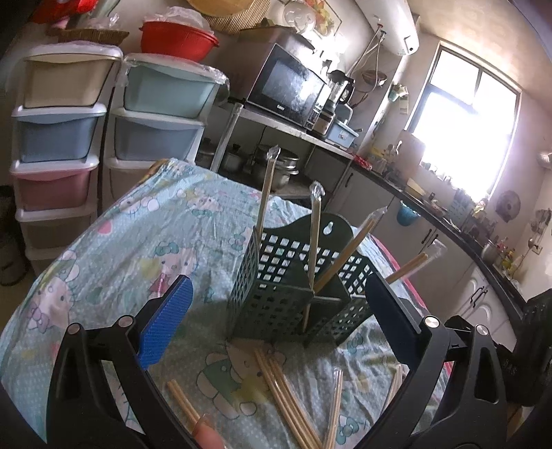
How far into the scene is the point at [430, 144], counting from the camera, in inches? Looks like 63.9 inches.
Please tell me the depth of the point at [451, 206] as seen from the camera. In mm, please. 1457 millimetres, roughly.
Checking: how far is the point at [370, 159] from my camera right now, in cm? Estimated at 186.8 centimetres.
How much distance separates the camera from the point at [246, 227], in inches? Maybe 17.6 inches.
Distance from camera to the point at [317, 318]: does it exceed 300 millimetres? no
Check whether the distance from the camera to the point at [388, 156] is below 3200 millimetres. yes
